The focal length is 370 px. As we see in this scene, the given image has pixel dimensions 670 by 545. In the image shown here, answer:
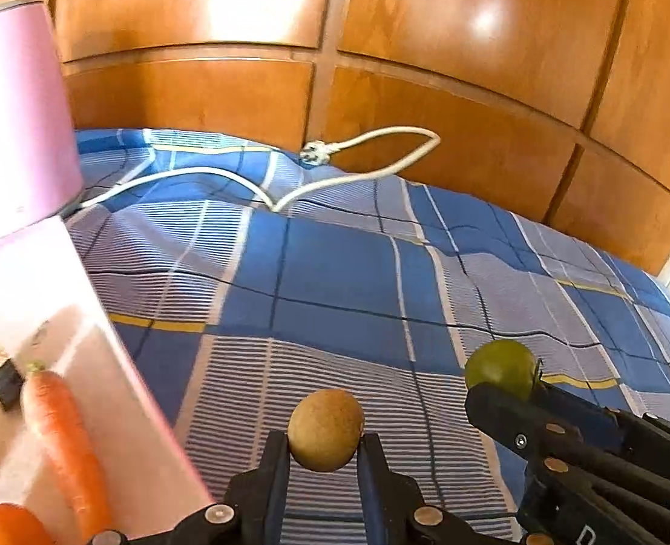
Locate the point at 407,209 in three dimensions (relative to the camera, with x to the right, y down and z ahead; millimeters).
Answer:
(83, -75, 425)

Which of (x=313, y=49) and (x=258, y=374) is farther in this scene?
(x=313, y=49)

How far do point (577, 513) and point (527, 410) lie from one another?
59mm

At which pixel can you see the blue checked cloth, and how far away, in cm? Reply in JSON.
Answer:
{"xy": [355, 287], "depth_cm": 29.0}

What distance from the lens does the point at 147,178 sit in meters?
0.368

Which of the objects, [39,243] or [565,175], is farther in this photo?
[565,175]

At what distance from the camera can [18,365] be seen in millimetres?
163

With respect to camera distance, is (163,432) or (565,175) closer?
(163,432)

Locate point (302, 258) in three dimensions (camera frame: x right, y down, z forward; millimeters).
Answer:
(-26, -11, 303)

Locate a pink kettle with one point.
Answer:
(3, 117)

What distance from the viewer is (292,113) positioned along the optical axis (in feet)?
1.463

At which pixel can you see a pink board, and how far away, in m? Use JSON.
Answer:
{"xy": [39, 287], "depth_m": 0.219}

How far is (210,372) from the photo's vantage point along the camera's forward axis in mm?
196

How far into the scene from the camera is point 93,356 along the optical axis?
0.181 meters

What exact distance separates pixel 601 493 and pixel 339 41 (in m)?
0.479

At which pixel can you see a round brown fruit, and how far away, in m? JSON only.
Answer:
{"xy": [325, 429], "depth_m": 0.104}

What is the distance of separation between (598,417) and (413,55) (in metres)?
0.439

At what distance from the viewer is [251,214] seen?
32.2 cm

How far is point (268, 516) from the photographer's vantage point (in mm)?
70

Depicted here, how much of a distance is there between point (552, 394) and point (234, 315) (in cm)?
19.0

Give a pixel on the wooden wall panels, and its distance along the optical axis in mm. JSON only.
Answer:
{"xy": [446, 45], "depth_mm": 394}

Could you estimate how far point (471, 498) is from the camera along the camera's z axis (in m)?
0.157

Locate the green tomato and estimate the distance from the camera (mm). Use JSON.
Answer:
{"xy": [500, 363], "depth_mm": 141}
